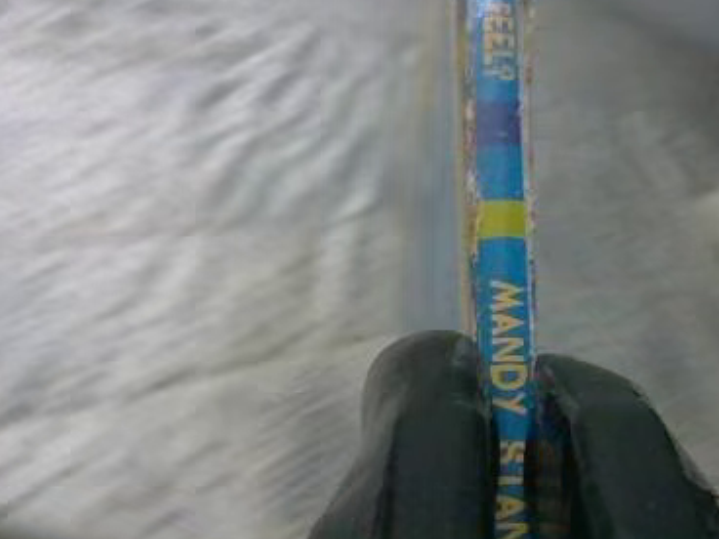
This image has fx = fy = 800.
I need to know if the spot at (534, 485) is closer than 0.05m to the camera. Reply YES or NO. NO
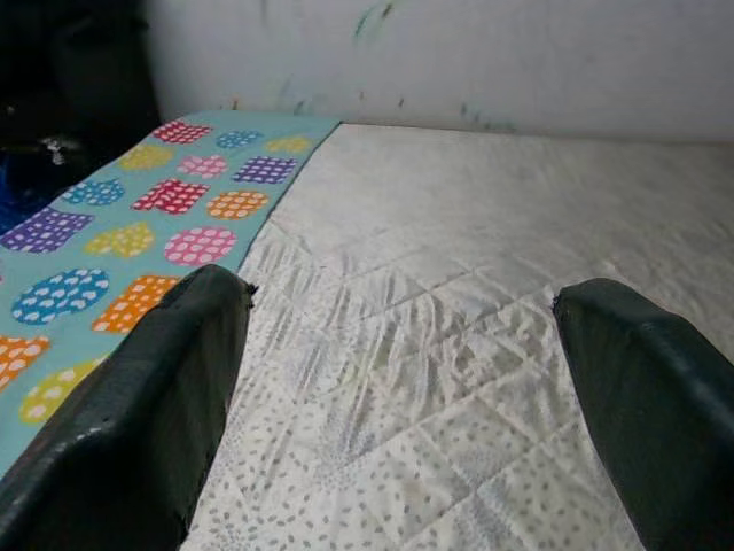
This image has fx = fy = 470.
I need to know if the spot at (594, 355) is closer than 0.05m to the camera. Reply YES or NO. NO
